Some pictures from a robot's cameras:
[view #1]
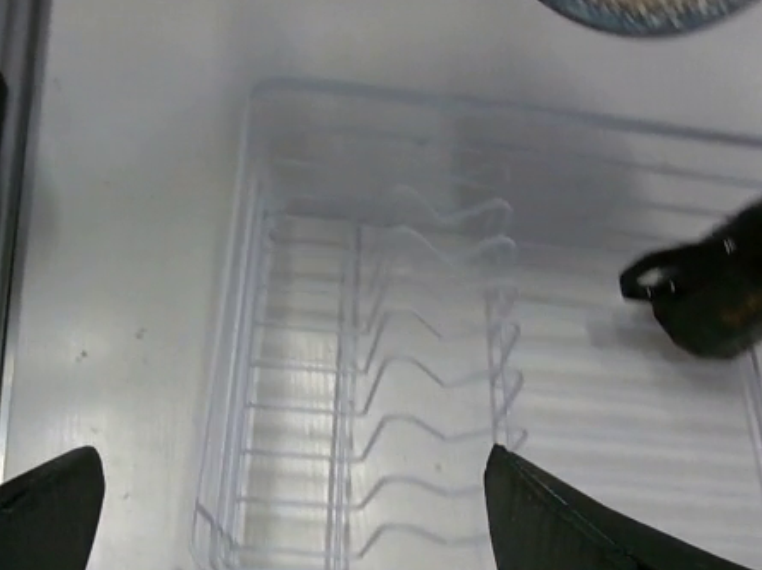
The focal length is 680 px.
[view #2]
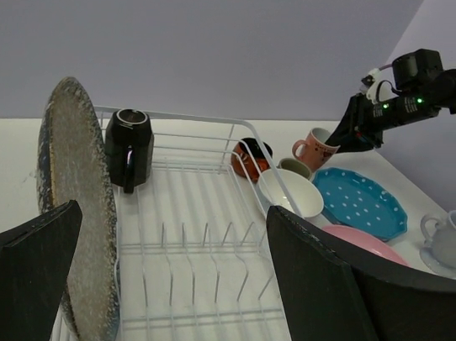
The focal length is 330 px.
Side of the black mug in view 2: left.
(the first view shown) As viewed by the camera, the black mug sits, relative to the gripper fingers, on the right.
